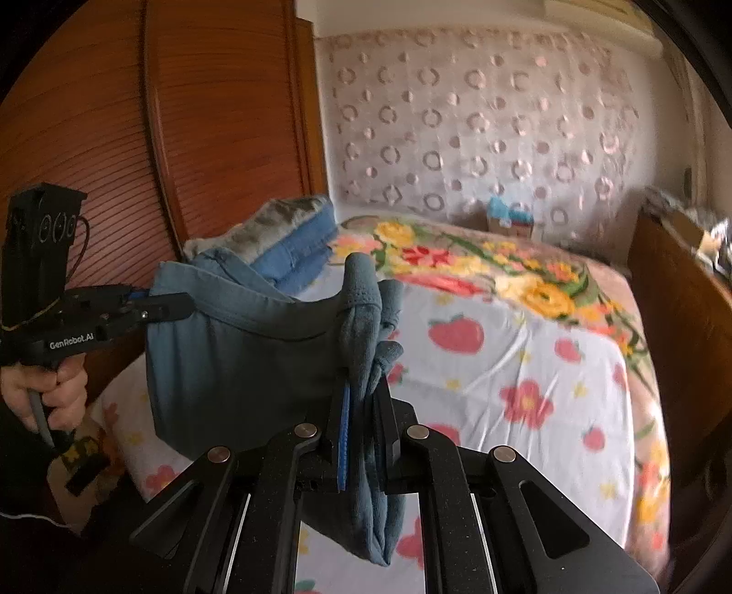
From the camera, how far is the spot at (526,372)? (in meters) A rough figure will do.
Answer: 0.29
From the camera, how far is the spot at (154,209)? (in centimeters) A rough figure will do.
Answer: 68
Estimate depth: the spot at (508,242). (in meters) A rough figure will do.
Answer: 1.20
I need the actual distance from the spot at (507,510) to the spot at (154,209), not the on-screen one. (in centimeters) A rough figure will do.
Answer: 99
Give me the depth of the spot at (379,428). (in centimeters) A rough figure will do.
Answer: 8
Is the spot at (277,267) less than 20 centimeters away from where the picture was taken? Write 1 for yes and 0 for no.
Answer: 0
